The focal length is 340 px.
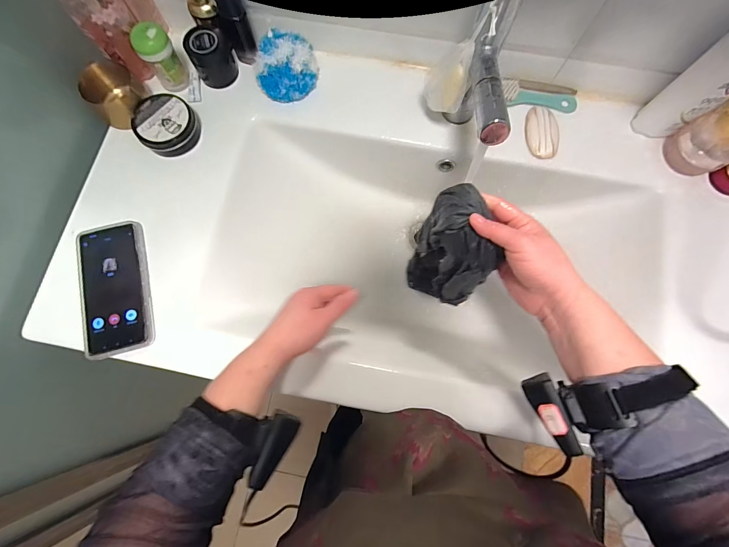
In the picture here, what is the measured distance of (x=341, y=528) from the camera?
206 mm

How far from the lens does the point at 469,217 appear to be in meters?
0.349

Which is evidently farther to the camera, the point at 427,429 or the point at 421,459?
the point at 427,429

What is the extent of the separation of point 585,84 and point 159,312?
2.271ft

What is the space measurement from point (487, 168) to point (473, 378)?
1.034ft

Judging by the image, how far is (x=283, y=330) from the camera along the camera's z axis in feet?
1.155

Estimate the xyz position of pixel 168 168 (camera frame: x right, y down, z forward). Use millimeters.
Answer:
(-290, -156, 501)

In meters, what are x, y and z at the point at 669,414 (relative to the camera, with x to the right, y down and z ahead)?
(0.228, 0.105, 0.253)

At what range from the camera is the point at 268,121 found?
517 mm

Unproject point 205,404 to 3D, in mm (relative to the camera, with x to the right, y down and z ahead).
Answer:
(-144, 118, 305)

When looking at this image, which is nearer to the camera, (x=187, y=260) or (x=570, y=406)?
(x=570, y=406)

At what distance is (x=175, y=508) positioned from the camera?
0.258 m

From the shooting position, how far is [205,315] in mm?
444

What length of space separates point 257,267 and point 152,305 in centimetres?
14.9

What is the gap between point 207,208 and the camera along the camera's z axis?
49.0 cm

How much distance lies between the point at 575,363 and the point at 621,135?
415mm

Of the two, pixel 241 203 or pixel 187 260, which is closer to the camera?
pixel 187 260

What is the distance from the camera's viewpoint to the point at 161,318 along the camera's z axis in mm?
432

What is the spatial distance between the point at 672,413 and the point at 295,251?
499 mm

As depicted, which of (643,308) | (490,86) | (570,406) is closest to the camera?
(570,406)

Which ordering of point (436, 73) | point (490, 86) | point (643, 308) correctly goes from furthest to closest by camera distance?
point (643, 308) → point (436, 73) → point (490, 86)

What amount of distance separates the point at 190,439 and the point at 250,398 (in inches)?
2.24

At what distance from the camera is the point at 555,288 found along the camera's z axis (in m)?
0.306
